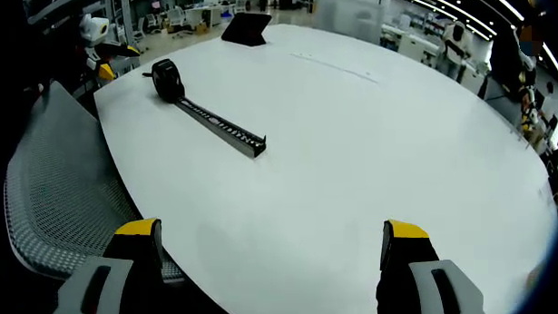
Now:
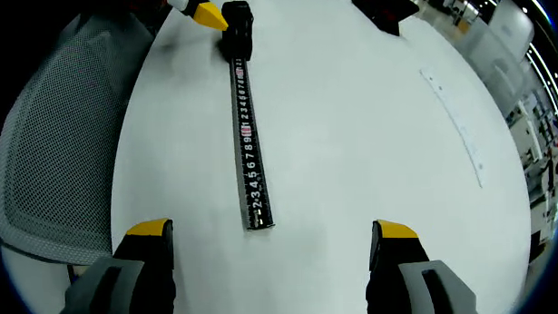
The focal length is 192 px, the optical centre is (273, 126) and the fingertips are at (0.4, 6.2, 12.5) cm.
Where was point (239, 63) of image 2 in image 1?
[182, 98]
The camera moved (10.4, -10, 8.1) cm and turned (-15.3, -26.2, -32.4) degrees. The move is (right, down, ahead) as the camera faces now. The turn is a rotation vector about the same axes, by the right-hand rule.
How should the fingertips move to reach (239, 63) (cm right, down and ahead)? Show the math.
In image 1: (182, 98)
Lens distortion: too large to triangulate
Estimated depth ~ 25.7 cm
Right of the camera ~ -4.7 cm
Down from the camera ~ -8.8 cm
Offset = (right, down, depth) - fingertips = (-4.7, -8.8, 25.7) - (0.4, 6.2, 12.5) = (-5.1, -15.0, 13.2) cm
Between the fingers? no
